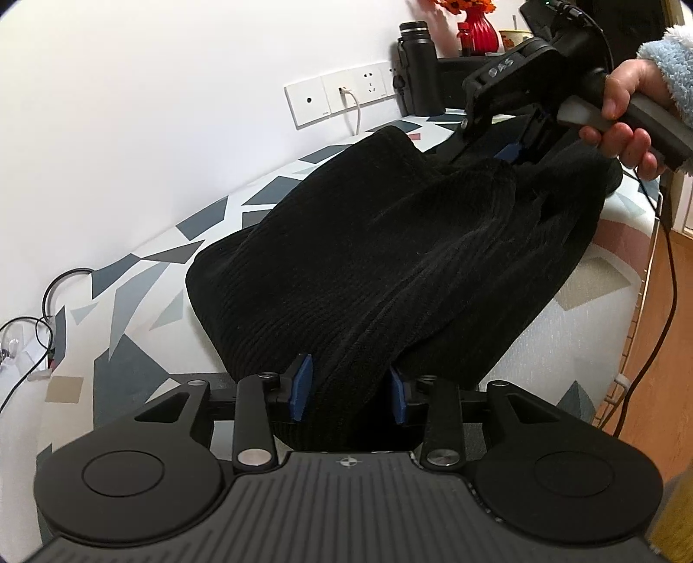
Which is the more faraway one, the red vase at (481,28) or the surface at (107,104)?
the red vase at (481,28)
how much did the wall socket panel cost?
Can't tell from a photo.
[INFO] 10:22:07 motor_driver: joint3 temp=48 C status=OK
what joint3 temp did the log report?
The log reports 48 C for joint3.
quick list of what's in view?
Dark ribbed fabric on a geometric-patterned surface, two grippers, a hand in a fluffy sleeve, a black flask, a red vase with orange flowers, wall sockets and some cables.
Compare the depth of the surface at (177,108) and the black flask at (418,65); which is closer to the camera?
the surface at (177,108)
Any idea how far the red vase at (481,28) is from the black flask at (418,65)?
27 cm
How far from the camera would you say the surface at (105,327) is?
32 cm
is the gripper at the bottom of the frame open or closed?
It's open, with a gap between its two jaws.
